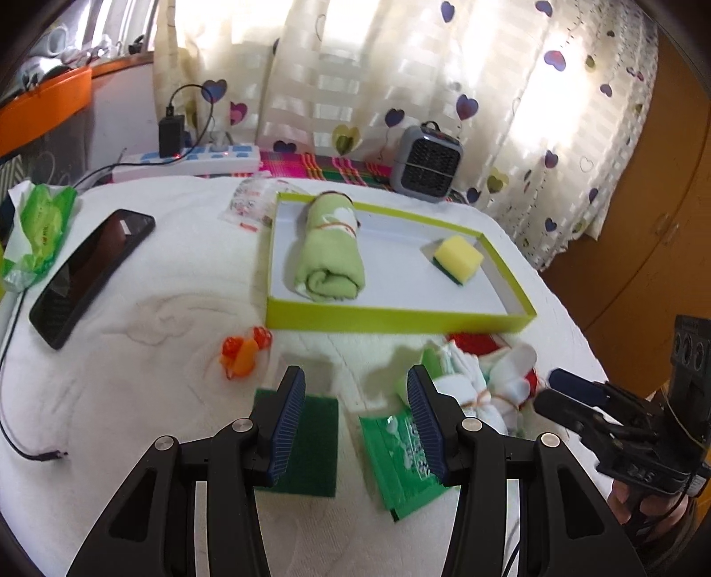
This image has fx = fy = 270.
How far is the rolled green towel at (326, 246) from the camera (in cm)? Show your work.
Actual span: about 4.6 cm
Endpoints: (301, 246), (358, 246)
Span in the image = 358 - 301 = 57 px
Depth = focal length * actual span / span in the image = 270 * 4.6 / 57 = 21.8 cm
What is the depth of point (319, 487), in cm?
11.4
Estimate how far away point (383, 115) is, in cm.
43.8
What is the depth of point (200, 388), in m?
0.15
